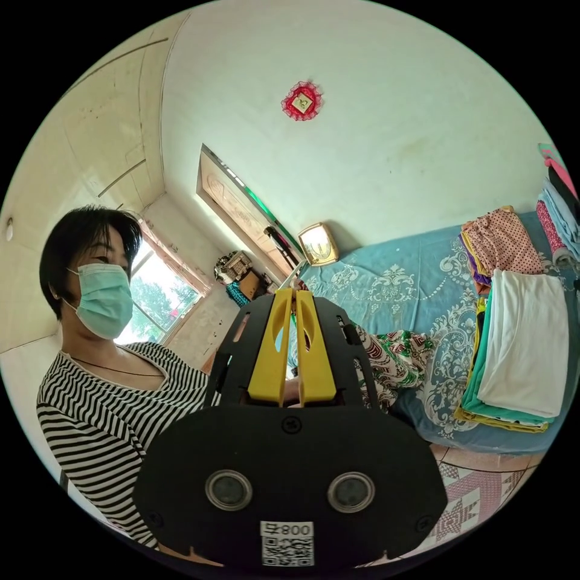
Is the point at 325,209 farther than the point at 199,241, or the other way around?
the point at 199,241

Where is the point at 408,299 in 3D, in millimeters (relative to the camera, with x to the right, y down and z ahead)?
(591, 14, 724)

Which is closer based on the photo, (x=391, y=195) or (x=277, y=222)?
(x=391, y=195)

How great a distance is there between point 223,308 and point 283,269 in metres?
1.774

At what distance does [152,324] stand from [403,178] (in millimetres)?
4877

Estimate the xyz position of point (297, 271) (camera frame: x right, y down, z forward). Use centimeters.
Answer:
(9.1, -27.9, 186.6)

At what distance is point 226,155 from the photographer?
1419mm

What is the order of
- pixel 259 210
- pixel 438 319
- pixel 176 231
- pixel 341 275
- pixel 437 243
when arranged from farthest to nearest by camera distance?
pixel 176 231
pixel 259 210
pixel 341 275
pixel 437 243
pixel 438 319

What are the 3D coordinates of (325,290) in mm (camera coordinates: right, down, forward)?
(288, -46, 1335)

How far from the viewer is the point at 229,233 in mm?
2867

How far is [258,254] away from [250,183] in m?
1.359

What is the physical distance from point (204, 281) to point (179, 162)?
247.9 cm

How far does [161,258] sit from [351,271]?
3918 millimetres

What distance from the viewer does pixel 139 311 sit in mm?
3079

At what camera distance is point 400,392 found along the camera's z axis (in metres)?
0.467

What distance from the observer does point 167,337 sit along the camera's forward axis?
10.538 feet

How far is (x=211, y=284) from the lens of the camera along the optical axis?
3.576 m

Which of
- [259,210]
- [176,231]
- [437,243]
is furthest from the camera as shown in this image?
[176,231]

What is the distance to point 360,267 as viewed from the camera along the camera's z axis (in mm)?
1195

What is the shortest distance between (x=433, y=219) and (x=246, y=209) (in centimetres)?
201.2

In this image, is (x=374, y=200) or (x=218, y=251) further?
(x=218, y=251)

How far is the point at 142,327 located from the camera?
309.4 cm

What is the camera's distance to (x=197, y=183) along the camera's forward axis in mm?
2150
